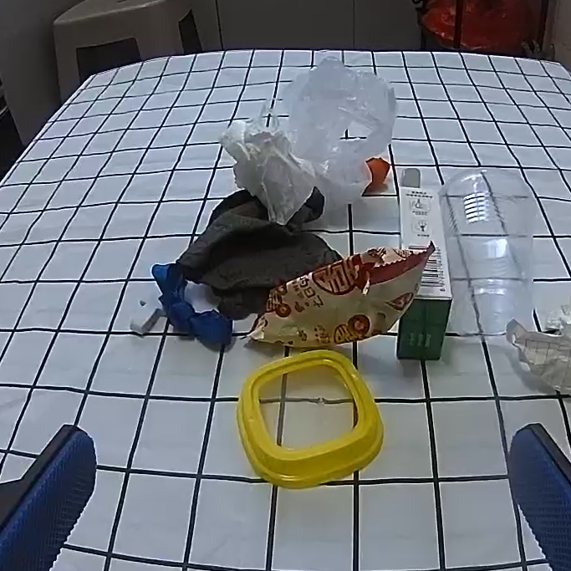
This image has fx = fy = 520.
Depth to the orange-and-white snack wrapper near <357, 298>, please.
251 mm.
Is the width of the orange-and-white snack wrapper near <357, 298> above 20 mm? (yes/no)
Yes.
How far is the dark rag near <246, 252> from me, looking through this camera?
323 mm.
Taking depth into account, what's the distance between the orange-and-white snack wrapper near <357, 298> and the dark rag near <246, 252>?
99 mm.
